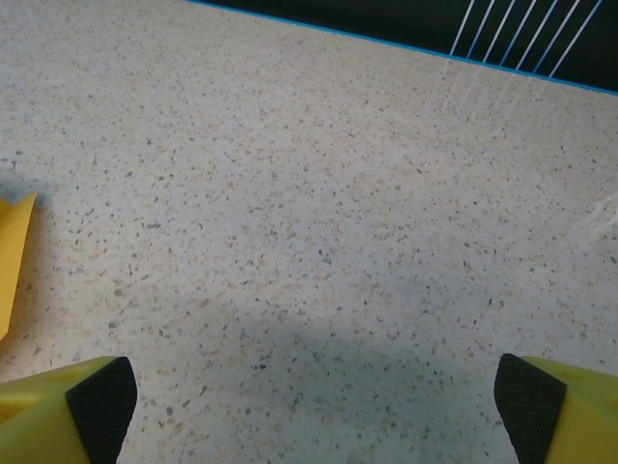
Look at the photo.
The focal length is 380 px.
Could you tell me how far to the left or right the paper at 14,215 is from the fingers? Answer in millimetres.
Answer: Should be 164 millimetres to the left.
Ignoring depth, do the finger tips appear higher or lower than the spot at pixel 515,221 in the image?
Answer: The finger tips are lower in the image.
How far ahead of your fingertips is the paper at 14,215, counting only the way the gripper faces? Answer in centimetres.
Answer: About 11.9 centimetres.
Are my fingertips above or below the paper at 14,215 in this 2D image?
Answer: The fingertips appear below the paper at 14,215 in the 2D image.
